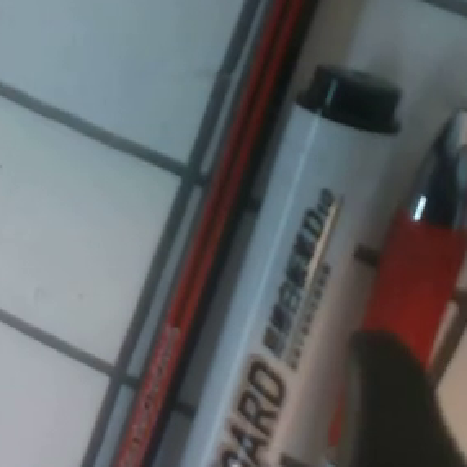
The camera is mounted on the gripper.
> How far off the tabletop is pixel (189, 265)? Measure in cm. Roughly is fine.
0 cm
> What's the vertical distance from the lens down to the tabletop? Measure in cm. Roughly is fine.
15 cm
